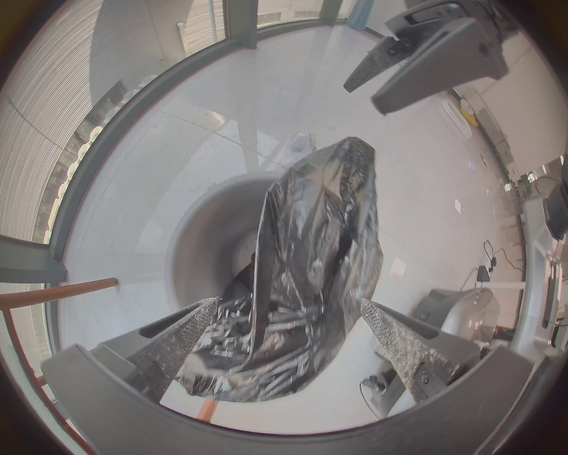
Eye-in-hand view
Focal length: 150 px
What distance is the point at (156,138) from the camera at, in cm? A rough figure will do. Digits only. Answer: 43
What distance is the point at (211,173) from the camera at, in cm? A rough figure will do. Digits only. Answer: 43
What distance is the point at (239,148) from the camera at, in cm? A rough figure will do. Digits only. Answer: 45
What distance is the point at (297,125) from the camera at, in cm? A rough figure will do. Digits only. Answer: 50
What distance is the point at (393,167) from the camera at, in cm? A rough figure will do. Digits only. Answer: 52
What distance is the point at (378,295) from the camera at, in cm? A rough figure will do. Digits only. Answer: 41
